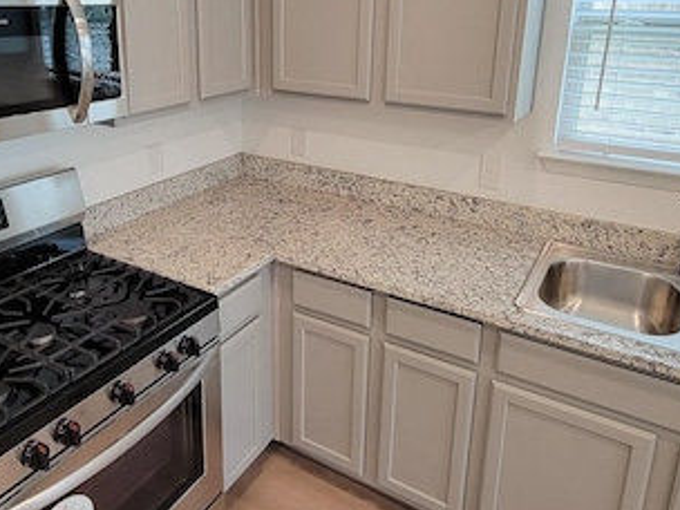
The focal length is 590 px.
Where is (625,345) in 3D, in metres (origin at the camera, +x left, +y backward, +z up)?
(-0.72, -1.63, -0.21)

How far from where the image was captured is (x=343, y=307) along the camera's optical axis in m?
2.01

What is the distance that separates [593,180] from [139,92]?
152 centimetres

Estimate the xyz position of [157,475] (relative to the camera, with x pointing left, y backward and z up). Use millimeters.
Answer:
(508, -1709, -584)

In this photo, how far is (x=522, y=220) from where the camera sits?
7.18 ft

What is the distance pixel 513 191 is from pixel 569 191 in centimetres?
19

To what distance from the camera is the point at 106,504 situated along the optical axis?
1.53 meters

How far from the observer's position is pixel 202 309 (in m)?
1.67

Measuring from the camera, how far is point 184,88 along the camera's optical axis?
1.88m

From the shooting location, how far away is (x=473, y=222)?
2.28m

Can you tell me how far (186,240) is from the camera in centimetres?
206

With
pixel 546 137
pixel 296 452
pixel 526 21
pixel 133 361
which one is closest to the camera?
pixel 133 361

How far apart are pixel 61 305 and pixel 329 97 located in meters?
1.15

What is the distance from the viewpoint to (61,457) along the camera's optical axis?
1.32 meters

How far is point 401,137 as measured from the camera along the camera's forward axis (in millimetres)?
2321

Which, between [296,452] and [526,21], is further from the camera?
[296,452]

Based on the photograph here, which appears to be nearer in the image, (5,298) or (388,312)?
(5,298)

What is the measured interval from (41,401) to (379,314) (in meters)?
1.03

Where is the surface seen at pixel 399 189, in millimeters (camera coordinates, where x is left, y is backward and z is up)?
(-230, -2380, 283)

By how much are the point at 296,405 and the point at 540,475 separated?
84 cm

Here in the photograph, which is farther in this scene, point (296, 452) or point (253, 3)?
point (296, 452)

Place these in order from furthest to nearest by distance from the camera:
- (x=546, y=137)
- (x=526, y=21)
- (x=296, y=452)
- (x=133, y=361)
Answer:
(x=296, y=452) → (x=546, y=137) → (x=526, y=21) → (x=133, y=361)

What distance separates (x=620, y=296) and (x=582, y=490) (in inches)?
24.2
